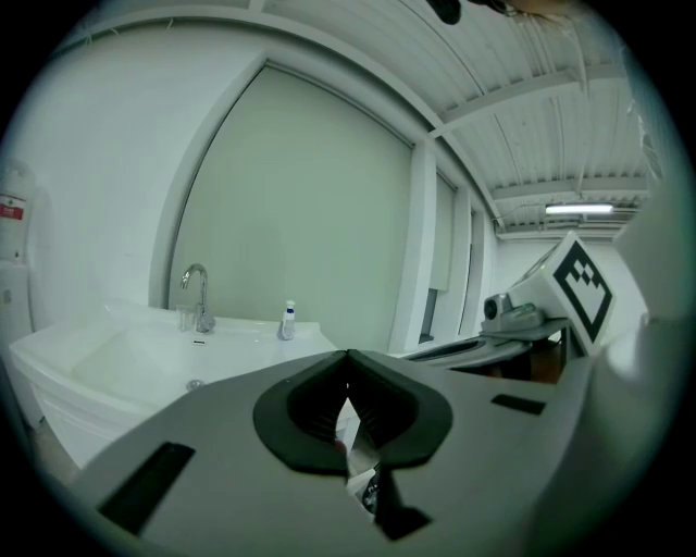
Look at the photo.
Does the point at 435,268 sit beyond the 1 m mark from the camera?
yes
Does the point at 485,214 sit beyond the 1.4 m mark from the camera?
yes
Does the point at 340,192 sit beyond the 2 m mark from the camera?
no
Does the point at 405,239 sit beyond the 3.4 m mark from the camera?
no
